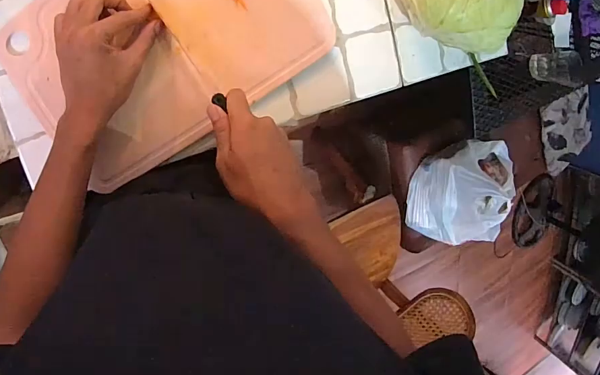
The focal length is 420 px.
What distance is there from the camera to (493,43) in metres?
0.475

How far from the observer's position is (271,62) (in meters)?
0.467

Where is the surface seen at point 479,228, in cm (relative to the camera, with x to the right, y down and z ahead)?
(56.1, 12.7, 119.5)

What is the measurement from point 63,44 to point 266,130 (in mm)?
221

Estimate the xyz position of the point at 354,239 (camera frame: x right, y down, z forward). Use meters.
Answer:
(0.172, 0.159, 1.272)

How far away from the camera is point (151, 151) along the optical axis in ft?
1.453

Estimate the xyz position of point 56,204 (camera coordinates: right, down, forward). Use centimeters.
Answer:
(-21.8, 1.7, 32.9)

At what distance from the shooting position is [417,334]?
3.782 ft

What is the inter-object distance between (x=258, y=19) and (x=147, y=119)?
17.0 centimetres

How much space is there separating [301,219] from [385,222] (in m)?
0.939

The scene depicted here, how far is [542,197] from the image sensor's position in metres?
2.397

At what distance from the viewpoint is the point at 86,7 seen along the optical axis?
336mm

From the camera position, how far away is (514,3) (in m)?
0.440

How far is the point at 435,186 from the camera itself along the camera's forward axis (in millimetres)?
1220

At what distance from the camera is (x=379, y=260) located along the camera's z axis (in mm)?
1349
